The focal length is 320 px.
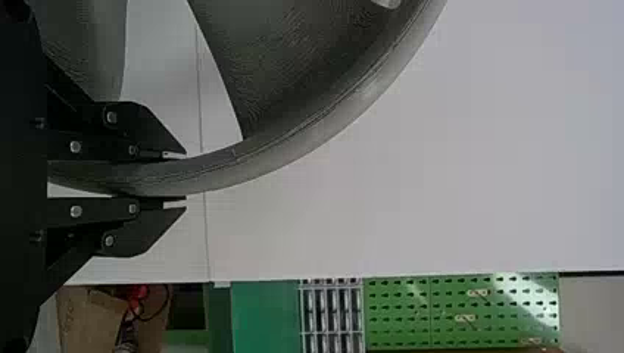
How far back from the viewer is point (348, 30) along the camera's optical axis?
0.441 feet

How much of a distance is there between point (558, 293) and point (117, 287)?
1.51m

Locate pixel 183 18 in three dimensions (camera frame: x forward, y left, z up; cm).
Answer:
(38.0, 15.7, 19.5)

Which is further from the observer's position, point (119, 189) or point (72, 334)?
point (72, 334)

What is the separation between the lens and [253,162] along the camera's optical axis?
0.383 ft

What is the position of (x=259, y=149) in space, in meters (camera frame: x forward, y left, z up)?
(0.115, 0.019, 0.011)

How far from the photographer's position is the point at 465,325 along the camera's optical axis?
1.23 meters

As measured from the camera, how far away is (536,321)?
3.979 feet

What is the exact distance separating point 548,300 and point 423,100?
4.178 ft

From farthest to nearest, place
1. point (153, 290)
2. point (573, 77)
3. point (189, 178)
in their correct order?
point (153, 290) > point (573, 77) > point (189, 178)

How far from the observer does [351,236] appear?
379mm

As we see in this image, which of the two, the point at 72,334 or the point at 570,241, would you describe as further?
the point at 72,334

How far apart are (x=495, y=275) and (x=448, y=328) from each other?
275 mm

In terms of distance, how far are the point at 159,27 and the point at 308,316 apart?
1.00 meters

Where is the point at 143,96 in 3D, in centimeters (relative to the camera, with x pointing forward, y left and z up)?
(38.6, 20.8, 10.2)

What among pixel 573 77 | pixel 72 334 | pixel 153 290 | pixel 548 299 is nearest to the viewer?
pixel 573 77

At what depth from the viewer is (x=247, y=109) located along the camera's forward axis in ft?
0.46

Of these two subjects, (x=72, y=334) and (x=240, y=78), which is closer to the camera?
(x=240, y=78)

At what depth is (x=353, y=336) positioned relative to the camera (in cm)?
109.6

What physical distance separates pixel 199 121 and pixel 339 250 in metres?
0.23

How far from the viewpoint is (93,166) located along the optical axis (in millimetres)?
126

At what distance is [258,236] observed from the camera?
15.14 inches

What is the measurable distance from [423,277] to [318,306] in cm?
43.3
